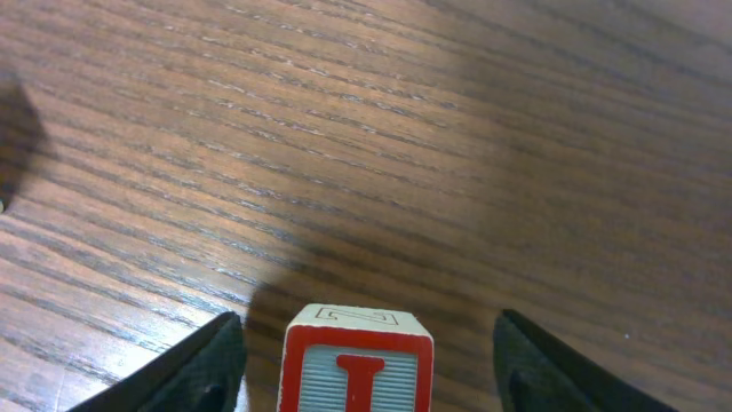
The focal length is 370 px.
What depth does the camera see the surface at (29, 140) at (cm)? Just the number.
10.8

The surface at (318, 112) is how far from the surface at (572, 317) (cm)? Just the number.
9.5

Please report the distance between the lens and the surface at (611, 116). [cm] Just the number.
11.4

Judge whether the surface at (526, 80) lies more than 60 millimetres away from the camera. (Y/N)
Y

